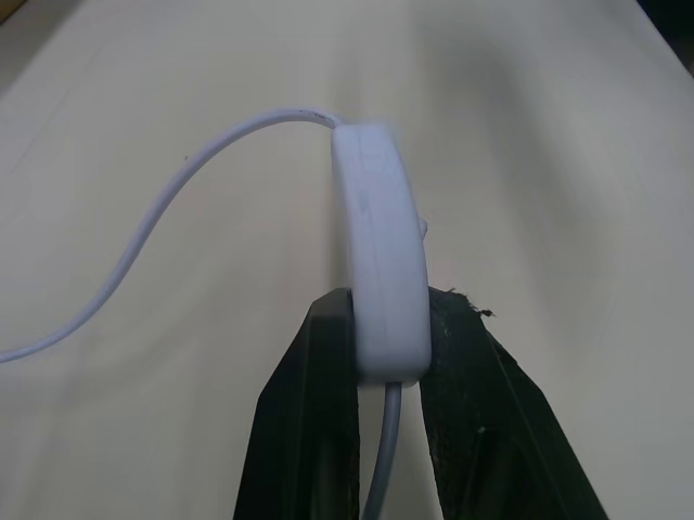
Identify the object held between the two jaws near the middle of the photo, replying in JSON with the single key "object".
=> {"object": "white plastic inline cord piece, possibly a switch"}
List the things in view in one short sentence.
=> A white plastic piece with a cord at each end, two dark gripper jaws and a pale surface are in view.
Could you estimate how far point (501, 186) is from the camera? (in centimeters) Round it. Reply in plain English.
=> About 19 centimeters.
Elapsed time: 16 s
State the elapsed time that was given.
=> 16 s
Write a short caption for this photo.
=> Gripper holding a corded white device
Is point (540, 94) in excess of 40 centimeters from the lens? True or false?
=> False
